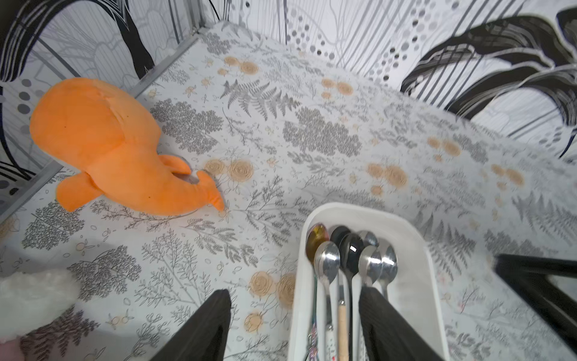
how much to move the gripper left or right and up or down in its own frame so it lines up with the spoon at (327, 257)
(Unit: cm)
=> Shift 4.8 cm right and 11.8 cm down.
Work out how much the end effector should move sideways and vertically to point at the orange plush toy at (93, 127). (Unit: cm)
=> About 21.9 cm left and 3.7 cm up.
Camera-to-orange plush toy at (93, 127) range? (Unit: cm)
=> Maybe 22.4 cm.
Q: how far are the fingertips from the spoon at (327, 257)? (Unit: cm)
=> 18.7 cm away.
